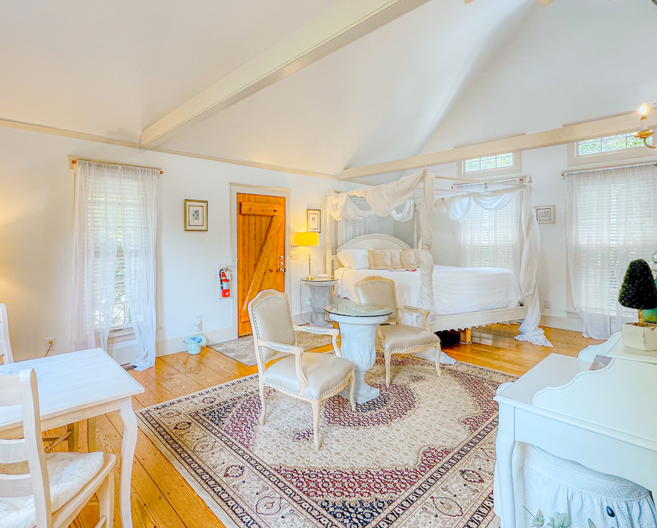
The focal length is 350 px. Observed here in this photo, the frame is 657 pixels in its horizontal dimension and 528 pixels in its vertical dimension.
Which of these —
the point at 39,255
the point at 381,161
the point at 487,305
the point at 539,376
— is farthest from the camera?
the point at 381,161

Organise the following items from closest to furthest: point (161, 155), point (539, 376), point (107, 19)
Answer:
point (539, 376)
point (107, 19)
point (161, 155)

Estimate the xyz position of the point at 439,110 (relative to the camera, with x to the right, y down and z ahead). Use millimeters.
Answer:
(1876, -2664, 6165)

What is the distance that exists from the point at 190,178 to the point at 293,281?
7.38 feet

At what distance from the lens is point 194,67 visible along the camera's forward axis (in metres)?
3.08

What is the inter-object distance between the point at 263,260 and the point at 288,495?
3.55 metres

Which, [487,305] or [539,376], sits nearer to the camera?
[539,376]

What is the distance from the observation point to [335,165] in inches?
233

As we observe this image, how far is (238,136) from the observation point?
172 inches

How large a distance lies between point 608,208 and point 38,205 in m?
6.83

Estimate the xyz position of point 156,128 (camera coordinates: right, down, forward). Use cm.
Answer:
(-178, -140, 343)

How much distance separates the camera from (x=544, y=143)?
3959 millimetres

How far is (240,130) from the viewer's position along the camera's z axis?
429cm

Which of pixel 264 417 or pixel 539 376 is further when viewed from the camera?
pixel 264 417

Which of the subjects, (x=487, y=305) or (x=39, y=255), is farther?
(x=487, y=305)

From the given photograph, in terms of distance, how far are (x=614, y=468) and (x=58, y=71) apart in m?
4.18

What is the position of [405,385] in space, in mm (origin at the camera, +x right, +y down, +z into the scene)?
(688, 1107, 3402)

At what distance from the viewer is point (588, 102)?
5.26 m

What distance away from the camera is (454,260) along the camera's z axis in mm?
6733

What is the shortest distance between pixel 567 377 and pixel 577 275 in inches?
182

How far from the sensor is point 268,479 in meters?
2.07

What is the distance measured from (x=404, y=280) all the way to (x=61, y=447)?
371 centimetres

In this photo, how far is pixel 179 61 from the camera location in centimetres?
300
